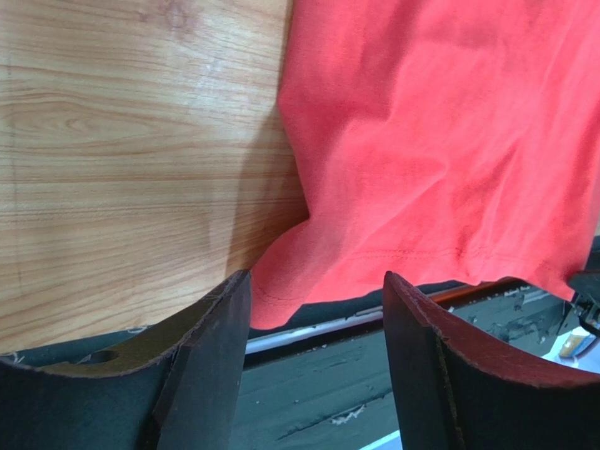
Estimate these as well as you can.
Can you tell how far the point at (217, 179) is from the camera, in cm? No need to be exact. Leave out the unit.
15
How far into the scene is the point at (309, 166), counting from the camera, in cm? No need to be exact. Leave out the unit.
15
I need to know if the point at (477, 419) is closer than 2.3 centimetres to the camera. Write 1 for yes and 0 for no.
0
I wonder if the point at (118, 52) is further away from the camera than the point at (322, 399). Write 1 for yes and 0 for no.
0
